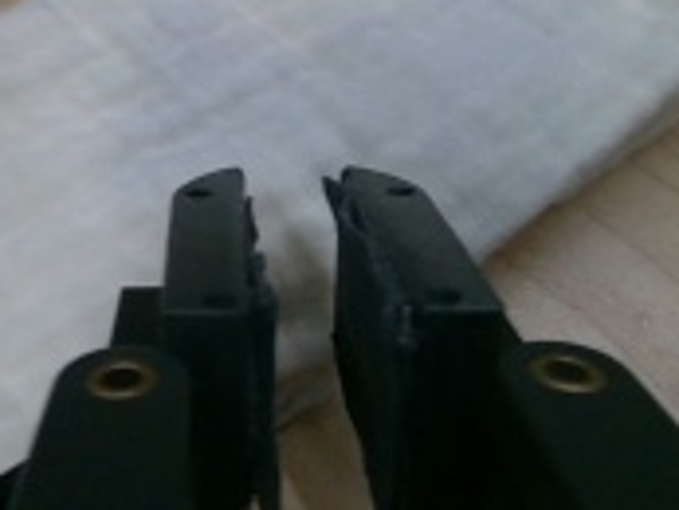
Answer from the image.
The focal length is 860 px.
<question>How much farther away does the point at (221, 154) sit than the point at (100, 417)? A rough figure will do. Reply in plain English.</question>
<answer>The offset in depth of the point at (221, 154) relative to the point at (100, 417) is 50 mm.</answer>
<question>camera to the point at (402, 119) distance pls
A rough figure will do. Reply in plain English.</question>
<answer>The depth of the point at (402, 119) is 113 mm.</answer>
<question>Pick the farther one: the point at (312, 296) or the point at (441, 21). Reply in plain English.</question>
<answer>Out of the point at (312, 296) and the point at (441, 21), the one further from the camera is the point at (441, 21).</answer>
<question>If you stretched a string from the point at (402, 119) straight to the cloth near (174, 103), how long would it be? A rough figure will do. Reply in plain English.</question>
<answer>distance from the point at (402, 119) to the cloth near (174, 103) is roughly 32 mm</answer>
<question>From this vantage point, how far off is the cloth near (174, 103)? A rough figure will do. Reply in plain English.</question>
<answer>In this image, the depth of the cloth near (174, 103) is roughly 117 mm.</answer>
<question>How far is the point at (13, 225) from where the picture was taken? A rough figure will do. Reply in plain English.</question>
<answer>The picture puts the point at (13, 225) at a depth of 108 mm.</answer>
